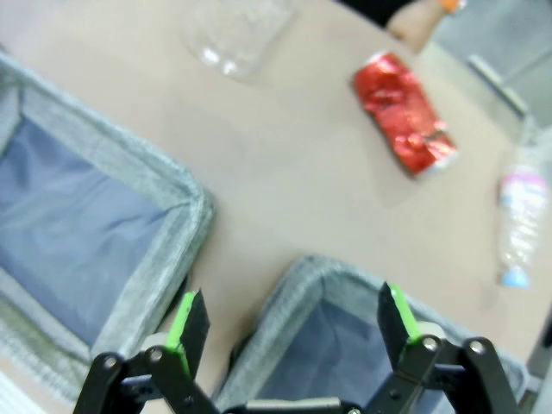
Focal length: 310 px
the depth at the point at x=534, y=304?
The point at x=534, y=304 sits about 0.316 m away.
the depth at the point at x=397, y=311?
The point at x=397, y=311 sits about 0.112 m away.
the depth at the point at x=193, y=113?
The point at x=193, y=113 sits about 0.288 m away.
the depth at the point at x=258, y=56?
The point at x=258, y=56 sits about 0.301 m away.
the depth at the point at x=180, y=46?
The point at x=180, y=46 sits about 0.294 m away.
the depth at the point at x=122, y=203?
The point at x=122, y=203 sits about 0.267 m away.
